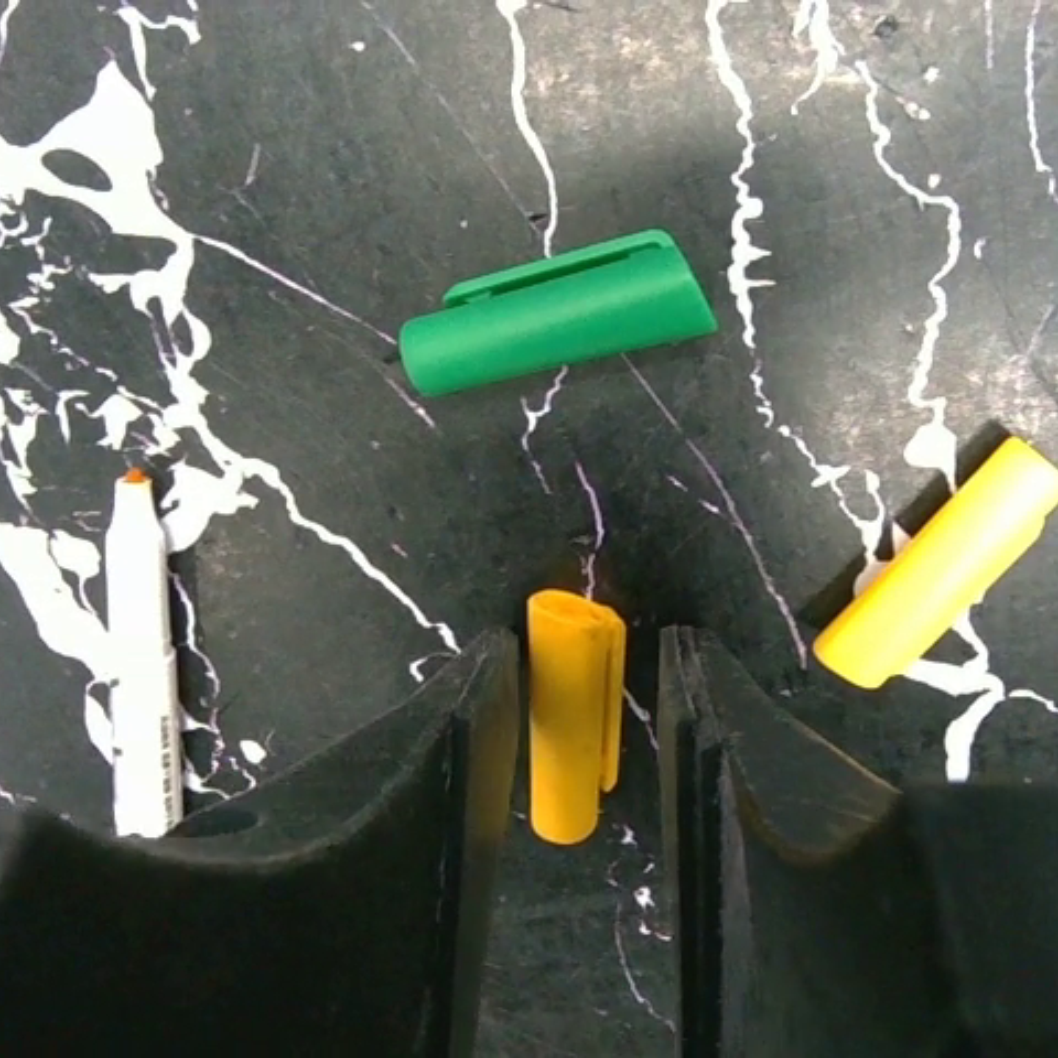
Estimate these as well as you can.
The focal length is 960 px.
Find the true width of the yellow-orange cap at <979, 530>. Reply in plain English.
It's about 0.5 inches across.
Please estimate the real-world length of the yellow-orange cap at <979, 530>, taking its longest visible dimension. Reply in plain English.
I'd say 1.7 inches.
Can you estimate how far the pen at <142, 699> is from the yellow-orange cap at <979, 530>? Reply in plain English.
Somewhere around 5.2 inches.
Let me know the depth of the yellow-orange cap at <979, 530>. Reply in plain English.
5.3 inches or so.
